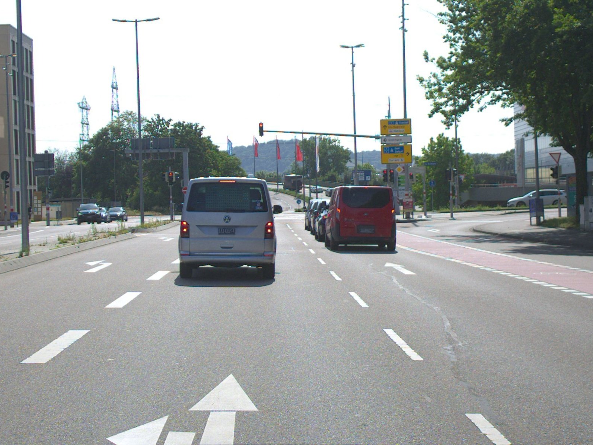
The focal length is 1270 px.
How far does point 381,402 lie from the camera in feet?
31.4

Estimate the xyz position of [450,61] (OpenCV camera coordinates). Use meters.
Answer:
(6.61, -6.84, 54.48)

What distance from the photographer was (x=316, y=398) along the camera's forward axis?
9783 millimetres

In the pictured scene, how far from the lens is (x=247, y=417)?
8845 millimetres

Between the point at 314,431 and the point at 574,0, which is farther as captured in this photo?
the point at 574,0

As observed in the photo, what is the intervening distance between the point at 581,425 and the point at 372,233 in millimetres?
29569

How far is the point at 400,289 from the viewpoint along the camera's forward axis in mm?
21244

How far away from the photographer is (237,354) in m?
12.5

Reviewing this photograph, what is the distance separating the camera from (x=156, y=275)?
80.3ft

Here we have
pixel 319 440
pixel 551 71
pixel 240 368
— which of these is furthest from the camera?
pixel 551 71

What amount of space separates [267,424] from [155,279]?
1498cm

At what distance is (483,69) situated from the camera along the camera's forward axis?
2051 inches

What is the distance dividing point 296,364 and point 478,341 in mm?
2939

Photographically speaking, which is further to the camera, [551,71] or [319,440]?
[551,71]

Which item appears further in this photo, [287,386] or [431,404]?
[287,386]

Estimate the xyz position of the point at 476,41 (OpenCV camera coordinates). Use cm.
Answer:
(829, -828, 5876)

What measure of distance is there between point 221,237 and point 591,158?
36584 mm

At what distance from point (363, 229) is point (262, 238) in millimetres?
14983

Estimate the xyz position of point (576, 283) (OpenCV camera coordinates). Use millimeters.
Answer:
(5055, 1103, 23071)

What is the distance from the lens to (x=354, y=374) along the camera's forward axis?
1102cm

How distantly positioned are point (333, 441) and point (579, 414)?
7.10ft

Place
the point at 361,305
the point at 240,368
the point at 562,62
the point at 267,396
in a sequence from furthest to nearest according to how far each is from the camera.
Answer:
the point at 562,62, the point at 361,305, the point at 240,368, the point at 267,396

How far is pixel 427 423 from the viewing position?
868 cm
